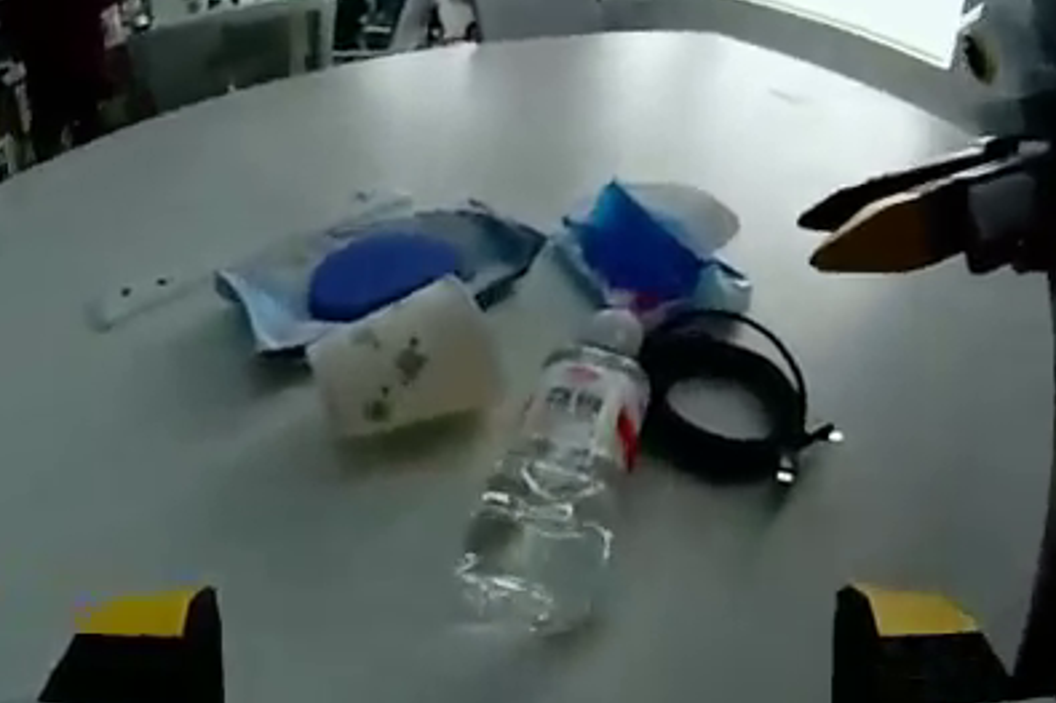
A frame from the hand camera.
In a nearest-first ordering of the bottle @ (x=538, y=543) and the blue disc @ (x=372, y=271) by distance from the camera, would placing the blue disc @ (x=372, y=271) second be wrong or correct?

correct

With two side-by-side cameras at this spot, which would have the bigger pixel offset between views: the bottle @ (x=538, y=543) or the blue disc @ (x=372, y=271)?

the bottle

If the bottle @ (x=538, y=543) were nudged slightly to the right in the image, would the gap between it and the blue disc @ (x=372, y=271) in the photo shrink?

no

To bring the bottle @ (x=538, y=543) toward the blue disc @ (x=372, y=271), should the gripper drag it rightward in the image?

no

